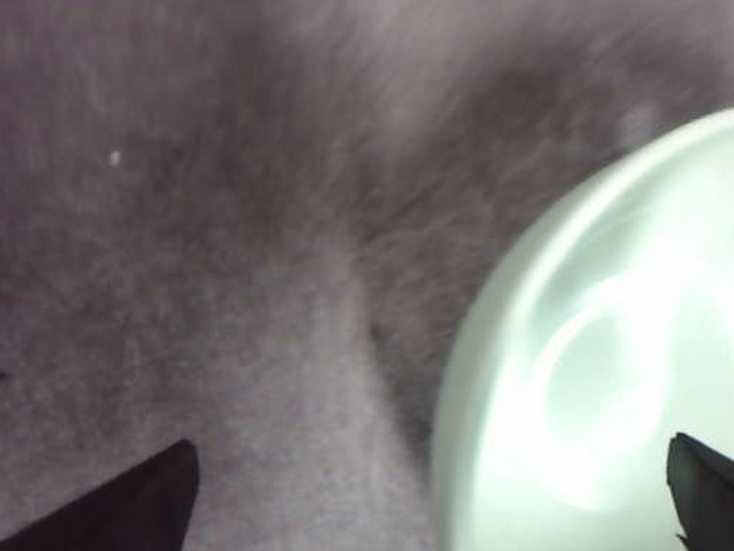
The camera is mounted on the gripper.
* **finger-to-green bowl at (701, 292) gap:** 8.4 cm
